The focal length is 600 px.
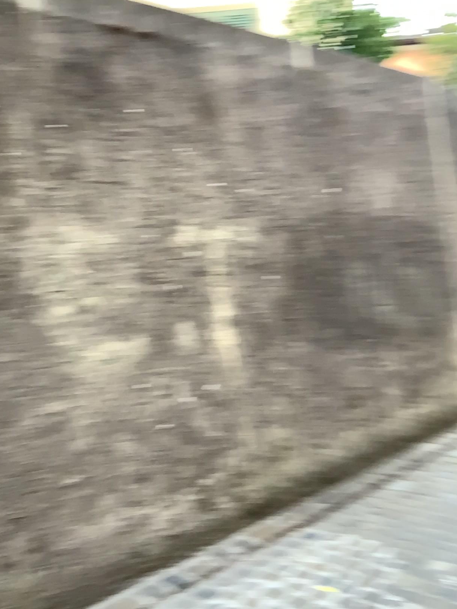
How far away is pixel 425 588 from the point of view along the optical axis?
2.49 metres

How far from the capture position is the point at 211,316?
10.1 ft

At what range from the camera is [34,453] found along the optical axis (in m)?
2.33

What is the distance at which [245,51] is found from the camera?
11.0 ft

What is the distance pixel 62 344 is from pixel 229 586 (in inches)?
49.4

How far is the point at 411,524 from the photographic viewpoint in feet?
10.1

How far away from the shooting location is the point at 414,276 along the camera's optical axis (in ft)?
15.2

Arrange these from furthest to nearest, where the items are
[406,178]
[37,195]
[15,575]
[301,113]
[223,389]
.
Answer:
1. [406,178]
2. [301,113]
3. [223,389]
4. [37,195]
5. [15,575]

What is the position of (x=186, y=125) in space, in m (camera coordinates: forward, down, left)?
(3.05, -0.90, 0.21)

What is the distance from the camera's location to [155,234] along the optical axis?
2.86 meters

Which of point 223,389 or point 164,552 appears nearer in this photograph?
point 164,552

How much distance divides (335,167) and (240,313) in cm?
136

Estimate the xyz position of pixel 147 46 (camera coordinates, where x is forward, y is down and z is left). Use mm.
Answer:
(2883, -1215, 382)

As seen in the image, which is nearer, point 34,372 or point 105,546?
point 34,372

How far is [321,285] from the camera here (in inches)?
148

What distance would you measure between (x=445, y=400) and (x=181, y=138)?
10.3ft

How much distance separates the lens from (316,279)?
3.73m

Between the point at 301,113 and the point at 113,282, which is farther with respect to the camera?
the point at 301,113

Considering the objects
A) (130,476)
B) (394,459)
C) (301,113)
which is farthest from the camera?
(394,459)

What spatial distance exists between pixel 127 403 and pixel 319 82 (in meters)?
2.42

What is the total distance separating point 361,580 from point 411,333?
7.74 ft

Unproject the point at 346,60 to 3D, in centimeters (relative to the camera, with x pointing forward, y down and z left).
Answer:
(413, -166, -81)

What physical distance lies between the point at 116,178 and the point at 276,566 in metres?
1.90
